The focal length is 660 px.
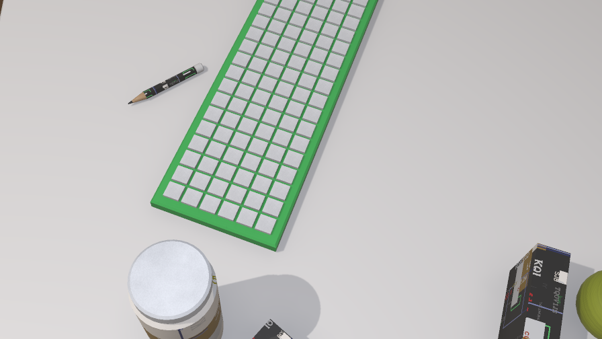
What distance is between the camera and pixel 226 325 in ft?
1.96

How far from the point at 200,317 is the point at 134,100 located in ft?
0.99

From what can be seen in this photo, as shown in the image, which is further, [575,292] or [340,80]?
[340,80]

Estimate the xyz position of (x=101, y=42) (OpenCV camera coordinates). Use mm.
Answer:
(-223, -142, 738)

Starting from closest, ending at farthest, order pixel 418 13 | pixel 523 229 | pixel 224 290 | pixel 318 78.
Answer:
pixel 224 290 < pixel 523 229 < pixel 318 78 < pixel 418 13

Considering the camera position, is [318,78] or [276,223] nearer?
[276,223]

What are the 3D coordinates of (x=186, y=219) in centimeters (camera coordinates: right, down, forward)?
(-11.2, 4.9, 64.4)

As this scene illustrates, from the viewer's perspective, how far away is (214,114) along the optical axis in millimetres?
683

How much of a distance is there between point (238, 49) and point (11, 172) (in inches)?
10.47

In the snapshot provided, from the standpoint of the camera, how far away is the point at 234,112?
68.8 cm

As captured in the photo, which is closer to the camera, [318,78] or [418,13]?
[318,78]

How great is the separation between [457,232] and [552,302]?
128 mm

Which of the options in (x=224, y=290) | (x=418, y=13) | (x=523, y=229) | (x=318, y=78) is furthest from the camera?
(x=418, y=13)

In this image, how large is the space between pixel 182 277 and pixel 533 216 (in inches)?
14.83

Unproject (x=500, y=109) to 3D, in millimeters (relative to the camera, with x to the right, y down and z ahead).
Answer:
(220, -66, 728)

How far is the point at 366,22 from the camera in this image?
0.76 meters

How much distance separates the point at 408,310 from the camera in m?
0.61

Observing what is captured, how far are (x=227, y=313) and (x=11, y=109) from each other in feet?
1.04

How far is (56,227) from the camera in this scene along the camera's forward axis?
24.88 inches

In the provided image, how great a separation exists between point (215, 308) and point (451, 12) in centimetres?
47.8

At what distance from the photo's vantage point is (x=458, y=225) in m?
0.66

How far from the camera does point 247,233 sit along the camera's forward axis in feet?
2.05

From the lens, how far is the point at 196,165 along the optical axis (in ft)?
2.15
